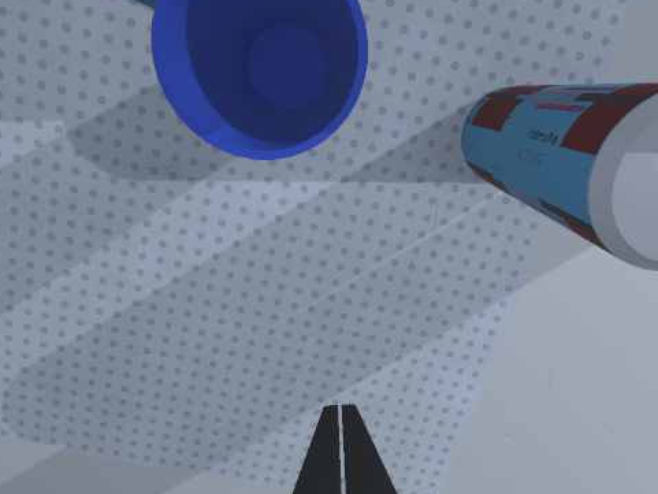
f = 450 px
**Which one is closer up, the cup seen at (259, 44) or the can seen at (632, 163)?**
the can

**Which one is closer up, the spot at (631, 479) or the spot at (155, 234)?**
the spot at (155, 234)

**Which one is closer up, the spot at (329, 390) or the spot at (401, 75)?**
the spot at (401, 75)

**Which one is closer up, the spot at (212, 123) or the spot at (126, 160)?**
the spot at (212, 123)

**Is it more than 200 millimetres from the camera to the spot at (423, 430)?**
yes

**Determine the distance from the spot at (329, 390) to the can seen at (632, 163).**
about 231 millimetres

**Estimate the real-world distance between the spot at (401, 75) and the cup seen at (259, 44).**
about 75 millimetres

**Determine the distance from the spot at (212, 123) to the spot at (423, 430).**
about 250 millimetres

